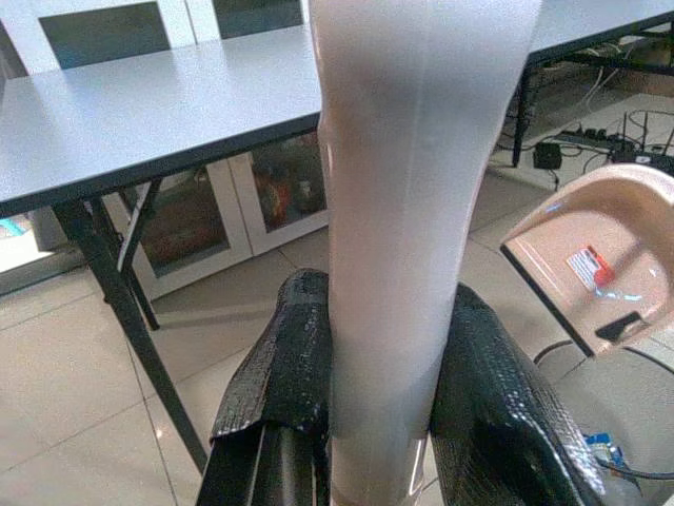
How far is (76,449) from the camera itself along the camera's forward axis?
885 millimetres

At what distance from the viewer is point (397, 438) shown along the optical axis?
0.253 ft

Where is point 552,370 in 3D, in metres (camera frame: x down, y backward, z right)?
(0.203, -0.737, 0.362)

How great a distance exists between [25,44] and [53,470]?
0.847m

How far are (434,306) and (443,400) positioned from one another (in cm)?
2.1

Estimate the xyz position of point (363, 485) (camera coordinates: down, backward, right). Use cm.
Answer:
(4.7, -8.6, 0.5)

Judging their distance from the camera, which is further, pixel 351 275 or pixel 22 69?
pixel 22 69

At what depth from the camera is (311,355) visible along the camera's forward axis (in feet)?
0.205

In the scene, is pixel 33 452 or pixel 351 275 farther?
pixel 33 452

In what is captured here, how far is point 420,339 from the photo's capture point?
6.8cm

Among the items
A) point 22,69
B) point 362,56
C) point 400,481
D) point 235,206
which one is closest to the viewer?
point 362,56

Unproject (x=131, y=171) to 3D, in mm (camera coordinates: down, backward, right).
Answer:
(-84, -448, -218)

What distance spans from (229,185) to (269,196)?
0.137 metres

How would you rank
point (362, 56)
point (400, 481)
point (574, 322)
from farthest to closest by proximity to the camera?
point (574, 322) > point (400, 481) > point (362, 56)

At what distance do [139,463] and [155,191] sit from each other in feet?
1.856

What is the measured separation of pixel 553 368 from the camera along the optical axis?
736 millimetres

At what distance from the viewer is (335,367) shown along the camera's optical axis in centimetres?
7.1

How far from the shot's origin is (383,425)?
7.4 cm

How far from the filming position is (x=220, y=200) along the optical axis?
1.146m

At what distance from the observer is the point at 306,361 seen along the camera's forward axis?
0.201 feet

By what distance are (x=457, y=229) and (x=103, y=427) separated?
3.510 feet

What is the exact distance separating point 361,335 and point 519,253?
731 millimetres

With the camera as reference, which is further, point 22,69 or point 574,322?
point 22,69
